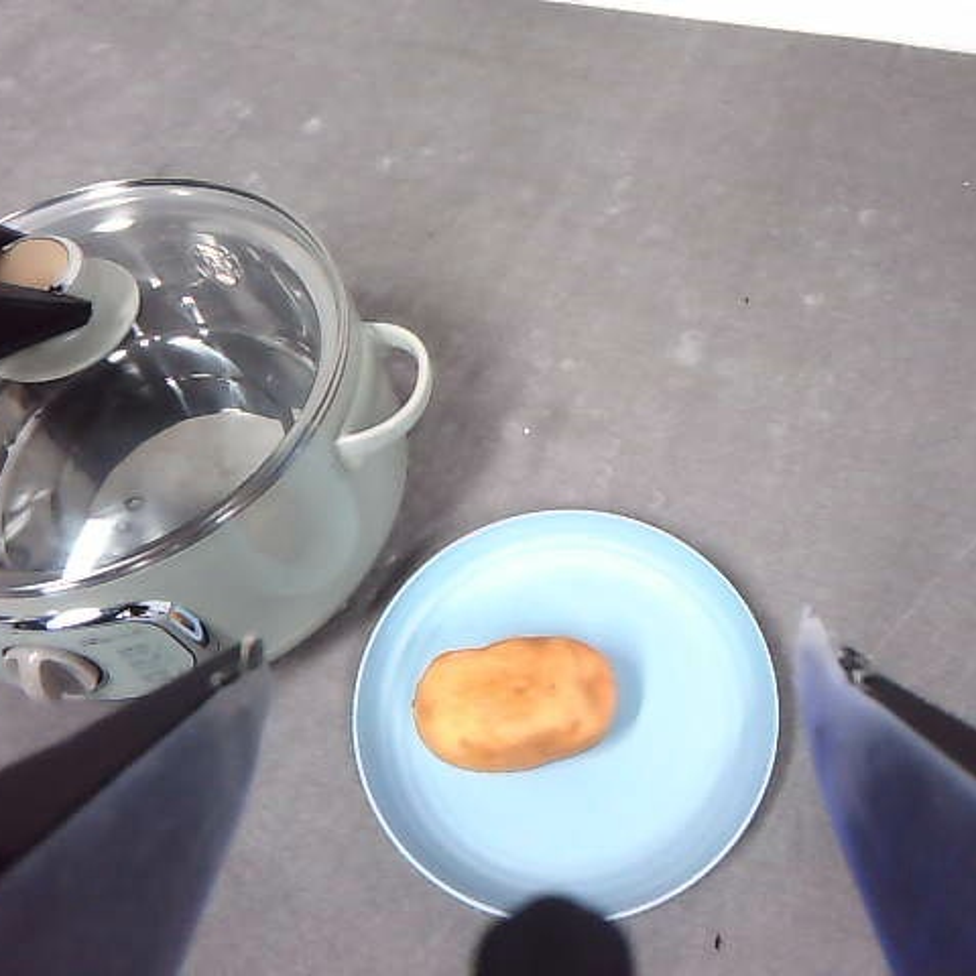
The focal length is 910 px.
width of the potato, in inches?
2.3 in.
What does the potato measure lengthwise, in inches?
3.6 in.
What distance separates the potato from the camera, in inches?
15.7 in.
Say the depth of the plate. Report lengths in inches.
18.2 in.
